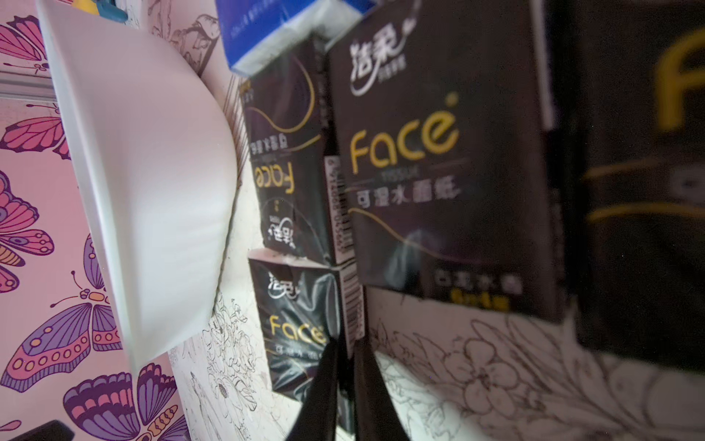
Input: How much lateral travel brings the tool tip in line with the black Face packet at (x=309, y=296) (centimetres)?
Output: 1.3 cm to the left
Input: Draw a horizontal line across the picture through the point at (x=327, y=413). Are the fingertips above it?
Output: yes
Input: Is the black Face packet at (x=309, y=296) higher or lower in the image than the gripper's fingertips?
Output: higher
